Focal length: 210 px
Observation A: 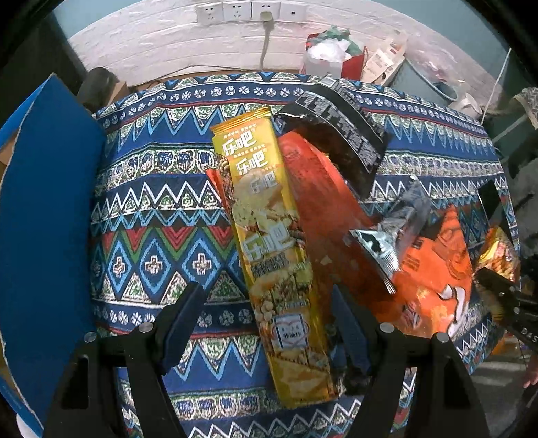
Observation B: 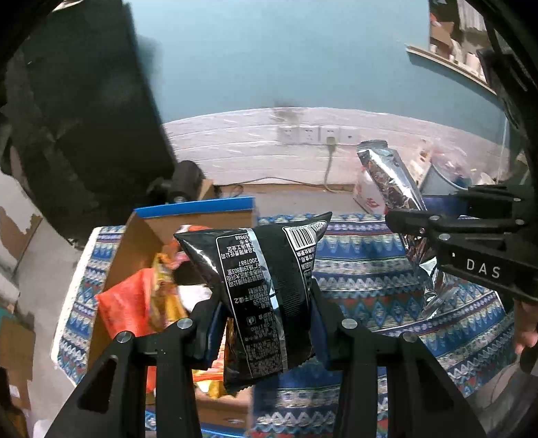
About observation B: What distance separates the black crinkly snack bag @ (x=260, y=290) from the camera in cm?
From the lens, the black crinkly snack bag @ (x=260, y=290) is about 9.3 centimeters away.

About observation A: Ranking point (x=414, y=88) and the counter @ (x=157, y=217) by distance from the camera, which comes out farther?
Of point (x=414, y=88) and the counter @ (x=157, y=217), the one sitting further away is point (x=414, y=88).

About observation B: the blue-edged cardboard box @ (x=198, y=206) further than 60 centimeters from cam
Nope

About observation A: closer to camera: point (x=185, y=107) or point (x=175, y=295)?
For point (x=185, y=107) versus point (x=175, y=295), closer to the camera is point (x=175, y=295).

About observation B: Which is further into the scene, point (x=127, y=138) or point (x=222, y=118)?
Given point (x=127, y=138) and point (x=222, y=118), the farther one from the lens is point (x=222, y=118).

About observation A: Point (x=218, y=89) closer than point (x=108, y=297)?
Nope

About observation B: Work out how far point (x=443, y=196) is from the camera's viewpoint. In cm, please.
Relative to the camera, point (x=443, y=196) sits at a depth of 12.9 centimeters.

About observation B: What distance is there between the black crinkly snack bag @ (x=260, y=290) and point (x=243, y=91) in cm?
Taking depth into account, the black crinkly snack bag @ (x=260, y=290) and point (x=243, y=91) are 79.4 centimeters apart.

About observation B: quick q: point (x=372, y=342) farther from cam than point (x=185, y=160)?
Nope

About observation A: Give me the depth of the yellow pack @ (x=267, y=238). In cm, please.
The picture puts the yellow pack @ (x=267, y=238) at a depth of 11.7 centimeters.

